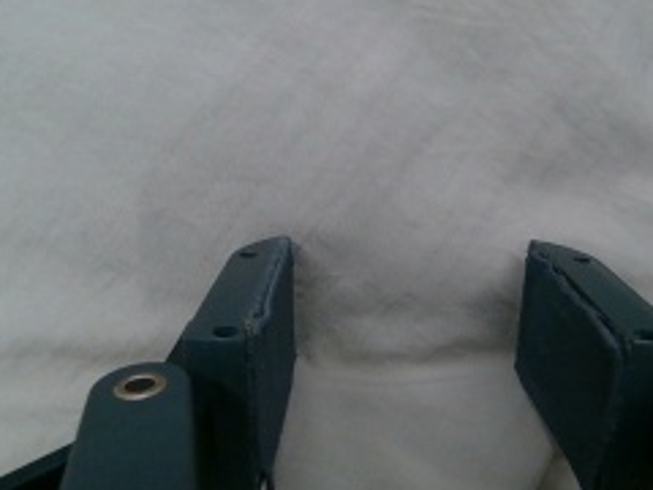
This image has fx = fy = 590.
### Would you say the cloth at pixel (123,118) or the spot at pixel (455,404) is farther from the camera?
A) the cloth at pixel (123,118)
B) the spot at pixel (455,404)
A

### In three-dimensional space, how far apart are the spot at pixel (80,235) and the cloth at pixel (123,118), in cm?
3.1 cm

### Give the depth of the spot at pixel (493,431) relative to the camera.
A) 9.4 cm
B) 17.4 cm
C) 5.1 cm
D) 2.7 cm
A

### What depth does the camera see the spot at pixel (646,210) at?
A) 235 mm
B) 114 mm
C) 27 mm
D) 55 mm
B

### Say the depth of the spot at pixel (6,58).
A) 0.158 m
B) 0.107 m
A

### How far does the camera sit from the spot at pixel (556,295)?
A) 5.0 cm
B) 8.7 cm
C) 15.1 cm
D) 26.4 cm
B

